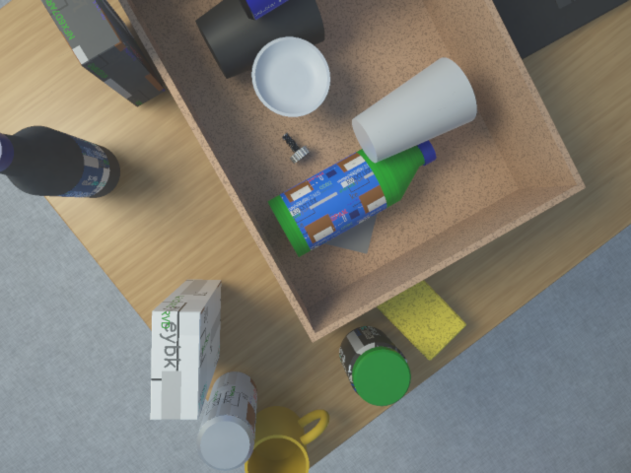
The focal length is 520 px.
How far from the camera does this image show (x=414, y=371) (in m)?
0.626

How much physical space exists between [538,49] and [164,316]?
0.506 metres

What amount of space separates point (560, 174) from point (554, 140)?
0.133ft

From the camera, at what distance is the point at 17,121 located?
0.569m

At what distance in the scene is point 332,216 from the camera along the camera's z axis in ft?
1.755

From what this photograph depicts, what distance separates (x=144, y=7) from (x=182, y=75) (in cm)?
8.4

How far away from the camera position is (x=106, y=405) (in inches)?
54.76

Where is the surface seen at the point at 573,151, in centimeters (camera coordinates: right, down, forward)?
(30.6, -10.1, 62.6)

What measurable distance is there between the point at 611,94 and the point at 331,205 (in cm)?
37.4

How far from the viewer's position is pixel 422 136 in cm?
50.8

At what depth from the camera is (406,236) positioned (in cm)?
61.2

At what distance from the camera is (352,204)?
21.09 inches

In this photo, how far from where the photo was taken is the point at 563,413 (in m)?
1.506

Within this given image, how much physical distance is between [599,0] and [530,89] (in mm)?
213

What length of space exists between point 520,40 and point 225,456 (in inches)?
21.43

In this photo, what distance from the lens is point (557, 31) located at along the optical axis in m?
0.604

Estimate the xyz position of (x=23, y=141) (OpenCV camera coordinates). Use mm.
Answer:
(-221, -72, 389)

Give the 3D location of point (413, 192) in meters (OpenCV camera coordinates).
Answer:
(0.114, -0.051, 0.610)
